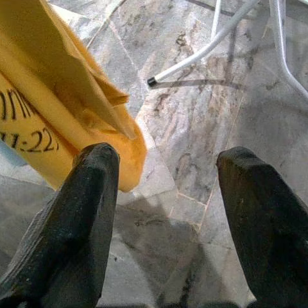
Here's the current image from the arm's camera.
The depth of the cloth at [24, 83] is 0.191 metres.
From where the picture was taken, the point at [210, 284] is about 0.658 metres away.
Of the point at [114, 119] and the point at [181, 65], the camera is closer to the point at [114, 119].
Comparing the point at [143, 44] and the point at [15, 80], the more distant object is the point at [143, 44].
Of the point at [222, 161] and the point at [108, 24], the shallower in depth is the point at [222, 161].
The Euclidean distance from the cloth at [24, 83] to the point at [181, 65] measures 0.715 metres.
